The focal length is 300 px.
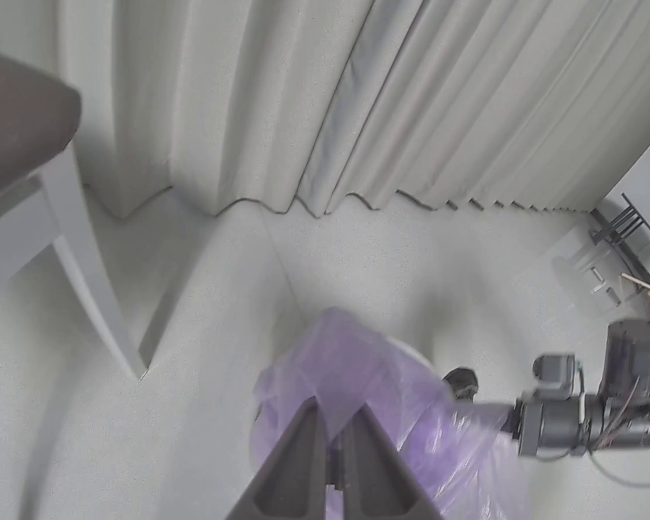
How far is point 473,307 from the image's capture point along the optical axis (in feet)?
2.676

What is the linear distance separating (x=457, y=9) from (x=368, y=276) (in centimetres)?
66.8

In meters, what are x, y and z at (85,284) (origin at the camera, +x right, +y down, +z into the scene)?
(-0.200, 0.023, 0.209)

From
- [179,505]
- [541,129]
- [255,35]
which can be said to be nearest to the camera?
[179,505]

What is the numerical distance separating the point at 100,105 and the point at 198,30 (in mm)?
207

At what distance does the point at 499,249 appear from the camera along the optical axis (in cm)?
110.1

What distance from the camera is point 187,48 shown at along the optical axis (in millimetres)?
428

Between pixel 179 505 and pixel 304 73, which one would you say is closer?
pixel 179 505

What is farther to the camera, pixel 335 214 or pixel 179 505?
pixel 335 214

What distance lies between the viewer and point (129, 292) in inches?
19.59

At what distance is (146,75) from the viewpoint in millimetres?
406

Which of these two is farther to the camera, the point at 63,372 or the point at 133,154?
the point at 133,154

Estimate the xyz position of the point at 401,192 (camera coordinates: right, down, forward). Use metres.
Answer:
(0.283, -0.248, 1.068)

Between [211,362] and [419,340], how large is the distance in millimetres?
459

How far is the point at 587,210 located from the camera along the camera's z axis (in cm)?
220.3

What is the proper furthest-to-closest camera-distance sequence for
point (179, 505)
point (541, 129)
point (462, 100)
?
point (541, 129)
point (462, 100)
point (179, 505)

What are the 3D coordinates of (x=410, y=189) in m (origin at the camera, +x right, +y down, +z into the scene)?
(0.294, -0.240, 0.990)

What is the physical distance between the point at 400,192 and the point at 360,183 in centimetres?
26.6

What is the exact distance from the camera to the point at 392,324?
2.219ft

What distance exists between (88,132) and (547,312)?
144.9cm

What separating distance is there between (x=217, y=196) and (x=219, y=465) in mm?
510

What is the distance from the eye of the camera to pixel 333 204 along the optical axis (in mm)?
786

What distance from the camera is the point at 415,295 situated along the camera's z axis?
0.761m
